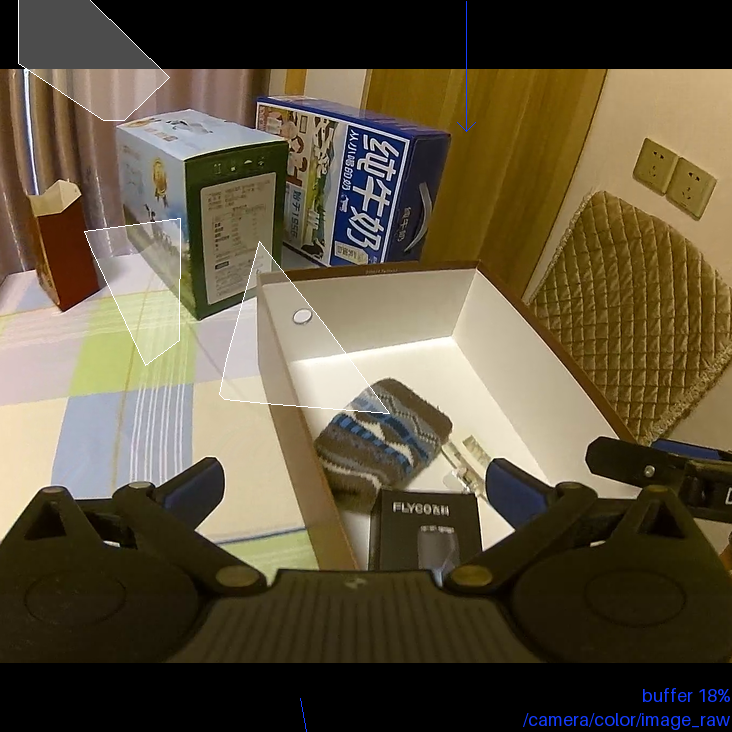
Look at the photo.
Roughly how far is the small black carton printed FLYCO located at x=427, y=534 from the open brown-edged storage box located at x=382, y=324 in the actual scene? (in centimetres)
The distance of the small black carton printed FLYCO located at x=427, y=534 from the open brown-edged storage box located at x=382, y=324 is about 23.8 centimeters.

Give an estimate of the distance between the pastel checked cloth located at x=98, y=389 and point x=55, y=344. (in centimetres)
Measured in 3D, the distance from the pastel checked cloth located at x=98, y=389 to point x=55, y=344 is 11.1 centimeters.

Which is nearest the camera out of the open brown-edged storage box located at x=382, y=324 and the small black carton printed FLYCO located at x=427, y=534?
Of the open brown-edged storage box located at x=382, y=324 and the small black carton printed FLYCO located at x=427, y=534, the one in front from the camera's view is the small black carton printed FLYCO.

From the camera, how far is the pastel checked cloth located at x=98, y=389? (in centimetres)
The depth at the pastel checked cloth located at x=98, y=389 is 35.8 centimeters.

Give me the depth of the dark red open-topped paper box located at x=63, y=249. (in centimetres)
Measured from the camera, the dark red open-topped paper box located at x=63, y=249 is 37.6 centimeters away.

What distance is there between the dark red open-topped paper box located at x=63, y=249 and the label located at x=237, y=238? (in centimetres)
Going straight from the dark red open-topped paper box located at x=63, y=249 to the label located at x=237, y=238 covers 23.1 centimeters.

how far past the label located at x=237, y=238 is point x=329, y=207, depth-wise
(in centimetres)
With the label located at x=237, y=238 set to zero depth, point x=329, y=207 sits at 8.2 centimeters.

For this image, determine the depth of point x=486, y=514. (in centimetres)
The camera is separated from point x=486, y=514 by 34.1 centimeters.

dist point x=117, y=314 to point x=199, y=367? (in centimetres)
The estimated distance from point x=199, y=367 to point x=117, y=314 is 15.6 centimeters.

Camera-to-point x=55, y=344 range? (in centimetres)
Judging by eye, point x=55, y=344 is 38.4 centimeters from the camera.

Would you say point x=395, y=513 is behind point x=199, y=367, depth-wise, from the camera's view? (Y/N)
N

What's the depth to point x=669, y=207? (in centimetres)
Judging by eye, point x=669, y=207 is 54.4 centimeters from the camera.

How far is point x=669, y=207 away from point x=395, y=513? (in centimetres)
Measured point to point, point x=669, y=207 and point x=395, y=513 are 72.3 centimeters apart.

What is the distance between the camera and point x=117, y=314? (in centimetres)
From the lens, point x=117, y=314 is about 44.0 centimeters away.

